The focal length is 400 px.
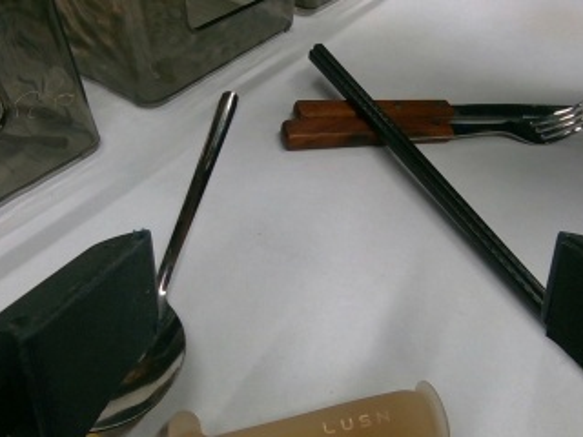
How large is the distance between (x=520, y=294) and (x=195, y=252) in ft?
0.442

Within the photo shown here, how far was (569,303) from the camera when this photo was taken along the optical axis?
72 mm

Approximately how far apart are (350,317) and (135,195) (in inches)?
4.26

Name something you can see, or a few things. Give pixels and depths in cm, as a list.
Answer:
- beige roller [330,419]: 11.2 cm

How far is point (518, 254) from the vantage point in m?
0.176

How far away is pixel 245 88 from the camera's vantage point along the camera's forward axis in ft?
0.802

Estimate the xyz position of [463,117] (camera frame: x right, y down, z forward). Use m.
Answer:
(0.106, -0.062, 0.236)

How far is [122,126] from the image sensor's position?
21.1cm

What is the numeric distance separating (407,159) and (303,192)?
0.056 meters

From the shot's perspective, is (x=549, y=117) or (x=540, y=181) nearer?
(x=540, y=181)

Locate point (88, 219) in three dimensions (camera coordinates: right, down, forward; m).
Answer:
(-0.085, 0.000, 0.170)

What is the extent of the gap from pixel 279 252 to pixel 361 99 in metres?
0.107

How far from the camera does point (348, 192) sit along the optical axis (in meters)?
0.194

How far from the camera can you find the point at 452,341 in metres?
0.146

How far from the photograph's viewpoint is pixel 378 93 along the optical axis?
256 mm

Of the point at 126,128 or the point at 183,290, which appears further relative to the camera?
the point at 126,128

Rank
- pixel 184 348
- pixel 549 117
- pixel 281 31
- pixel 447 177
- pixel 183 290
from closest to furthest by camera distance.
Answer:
pixel 184 348
pixel 183 290
pixel 447 177
pixel 549 117
pixel 281 31

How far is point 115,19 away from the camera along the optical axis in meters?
0.189
